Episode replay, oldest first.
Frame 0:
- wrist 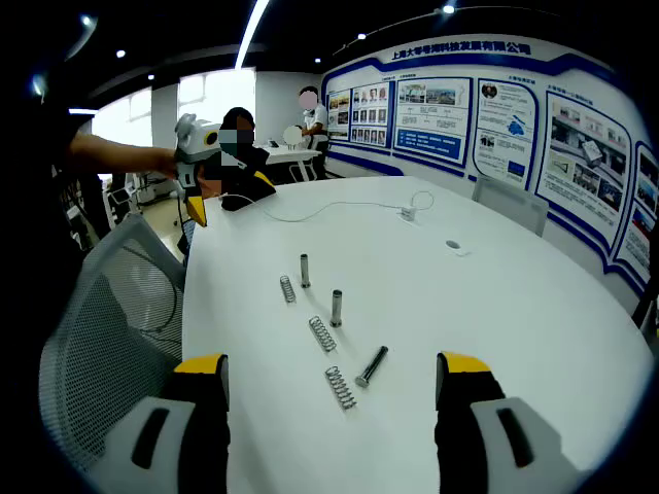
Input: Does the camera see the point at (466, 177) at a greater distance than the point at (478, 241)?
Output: Yep
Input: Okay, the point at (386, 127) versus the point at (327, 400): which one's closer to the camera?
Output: The point at (327, 400)
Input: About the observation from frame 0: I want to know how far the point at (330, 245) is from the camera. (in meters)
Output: 0.471 metres
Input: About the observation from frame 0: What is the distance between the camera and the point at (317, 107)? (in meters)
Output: 2.349 metres
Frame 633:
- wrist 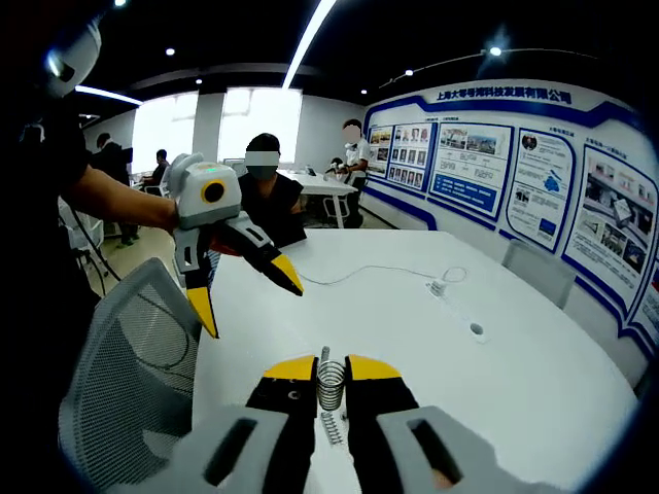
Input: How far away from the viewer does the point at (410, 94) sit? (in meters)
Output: 2.721 metres
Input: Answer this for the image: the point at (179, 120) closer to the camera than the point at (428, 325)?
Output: Nope
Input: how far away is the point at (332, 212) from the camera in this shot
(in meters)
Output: 2.579 metres
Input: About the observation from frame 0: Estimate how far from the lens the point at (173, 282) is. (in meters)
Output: 0.344 metres
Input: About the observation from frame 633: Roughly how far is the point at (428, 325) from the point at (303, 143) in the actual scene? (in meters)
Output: 4.596 metres
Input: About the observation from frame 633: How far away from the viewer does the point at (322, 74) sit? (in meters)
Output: 3.085 metres
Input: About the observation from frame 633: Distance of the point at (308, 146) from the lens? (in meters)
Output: 4.238 metres
